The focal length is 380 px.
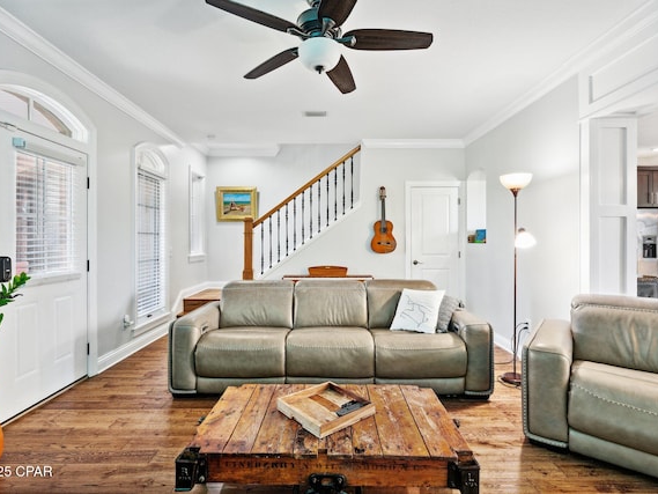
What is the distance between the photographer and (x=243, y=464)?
1.50 meters

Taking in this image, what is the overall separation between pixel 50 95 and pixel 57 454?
2569 millimetres

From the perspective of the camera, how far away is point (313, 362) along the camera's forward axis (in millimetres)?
2887

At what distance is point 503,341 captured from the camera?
4.29 m

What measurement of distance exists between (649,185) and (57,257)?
292 inches

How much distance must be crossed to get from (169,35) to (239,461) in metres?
2.74

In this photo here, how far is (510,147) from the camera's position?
4127 mm

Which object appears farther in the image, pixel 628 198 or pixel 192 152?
pixel 192 152

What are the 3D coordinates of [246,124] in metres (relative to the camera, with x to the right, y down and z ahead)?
(-1.06, -1.59, 4.90)

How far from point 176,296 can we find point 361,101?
364 centimetres

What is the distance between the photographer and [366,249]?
5.50m

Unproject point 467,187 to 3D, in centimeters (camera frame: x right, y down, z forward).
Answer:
(205, -87, 548)

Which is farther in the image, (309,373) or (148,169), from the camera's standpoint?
(148,169)

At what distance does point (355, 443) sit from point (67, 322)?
2848 millimetres

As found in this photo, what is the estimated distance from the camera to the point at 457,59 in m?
3.00

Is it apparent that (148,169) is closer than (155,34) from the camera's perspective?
No

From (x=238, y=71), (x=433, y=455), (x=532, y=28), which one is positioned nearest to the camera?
(x=433, y=455)

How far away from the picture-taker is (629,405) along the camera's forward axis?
1.88 metres

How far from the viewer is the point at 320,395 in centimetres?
200

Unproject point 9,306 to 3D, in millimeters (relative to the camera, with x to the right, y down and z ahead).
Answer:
(-2186, 405, 2640)

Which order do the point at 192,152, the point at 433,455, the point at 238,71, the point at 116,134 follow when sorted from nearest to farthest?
the point at 433,455 < the point at 238,71 < the point at 116,134 < the point at 192,152

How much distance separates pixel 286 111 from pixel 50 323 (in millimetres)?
3057

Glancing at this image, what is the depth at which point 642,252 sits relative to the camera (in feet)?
17.8
